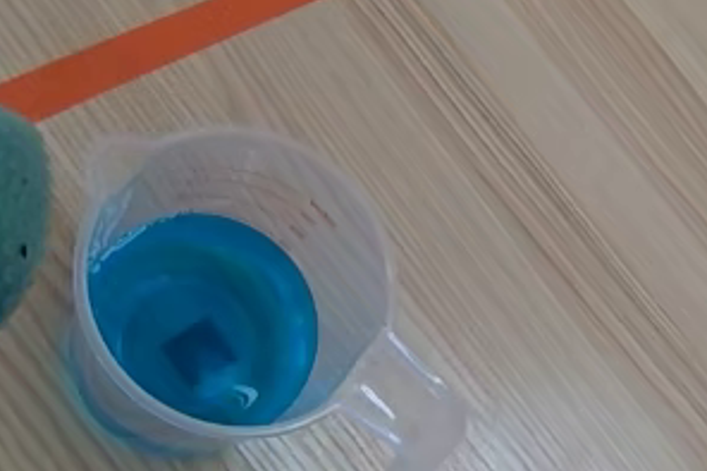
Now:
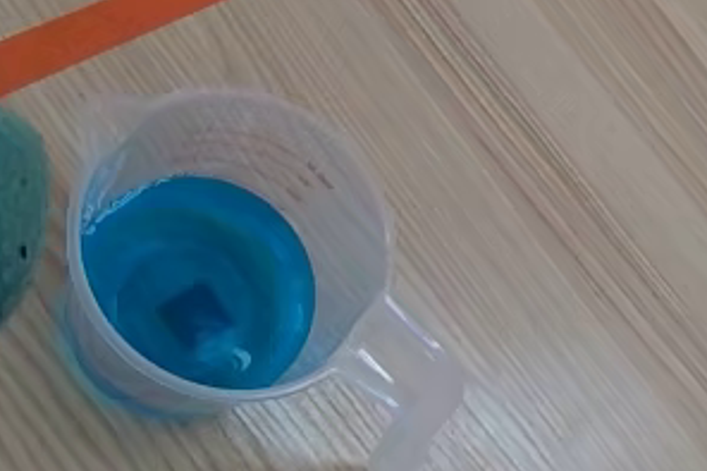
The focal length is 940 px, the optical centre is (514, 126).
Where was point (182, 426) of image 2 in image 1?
[185, 463]
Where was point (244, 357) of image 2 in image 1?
[249, 393]
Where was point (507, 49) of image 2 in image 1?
[507, 84]
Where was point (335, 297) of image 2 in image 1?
[337, 332]
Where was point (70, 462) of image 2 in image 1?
out of view
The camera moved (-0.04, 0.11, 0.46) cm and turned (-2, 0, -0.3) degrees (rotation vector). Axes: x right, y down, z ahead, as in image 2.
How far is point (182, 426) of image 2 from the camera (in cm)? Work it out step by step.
In image 1: (185, 463)
Lens distortion: small
With the camera's turn undone = (185, 463) rotated by (2, 0, 0.3) degrees = (187, 425)
Shift in x = 187 - 182 = 5 px, too small to triangulate
Depth ≈ 31.9 cm
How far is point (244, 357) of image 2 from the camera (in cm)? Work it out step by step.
In image 1: (249, 393)
Lens distortion: small
With the camera's turn undone = (249, 393) rotated by (2, 0, 0.3) degrees = (250, 357)
Shift in x = 250 - 244 = 6 px, too small to triangulate
Depth ≈ 32.6 cm
